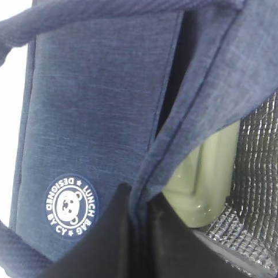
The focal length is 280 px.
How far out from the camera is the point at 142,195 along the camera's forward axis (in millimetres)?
103

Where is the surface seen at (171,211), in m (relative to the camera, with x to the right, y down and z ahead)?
(0.011, 0.024, 0.096)

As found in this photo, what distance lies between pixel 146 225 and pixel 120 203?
1.3 centimetres

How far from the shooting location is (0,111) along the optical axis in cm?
23.6

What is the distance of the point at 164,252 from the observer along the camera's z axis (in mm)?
72

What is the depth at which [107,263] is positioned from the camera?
67mm

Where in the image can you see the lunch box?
(209, 174)

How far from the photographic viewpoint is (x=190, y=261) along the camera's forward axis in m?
0.069

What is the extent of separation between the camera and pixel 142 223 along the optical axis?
0.091 m

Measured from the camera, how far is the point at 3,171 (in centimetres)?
23.8

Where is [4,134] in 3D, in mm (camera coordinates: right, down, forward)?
(-112, -4, 238)

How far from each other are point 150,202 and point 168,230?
0.66 inches

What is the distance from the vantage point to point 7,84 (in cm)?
23.9
